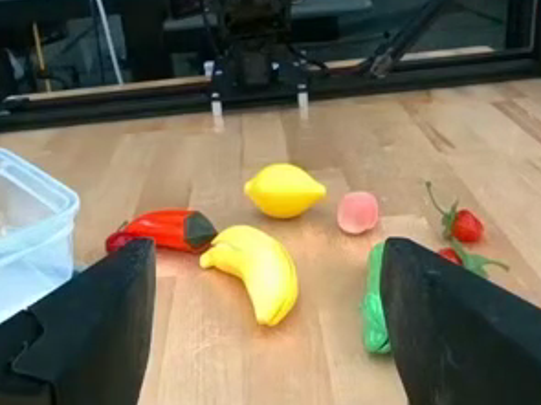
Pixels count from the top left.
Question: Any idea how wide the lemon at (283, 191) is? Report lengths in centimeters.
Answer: 4.6 centimeters

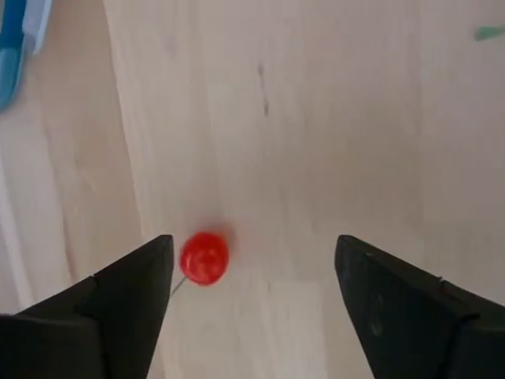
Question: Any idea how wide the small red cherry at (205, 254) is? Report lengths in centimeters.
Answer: 2.2 centimeters

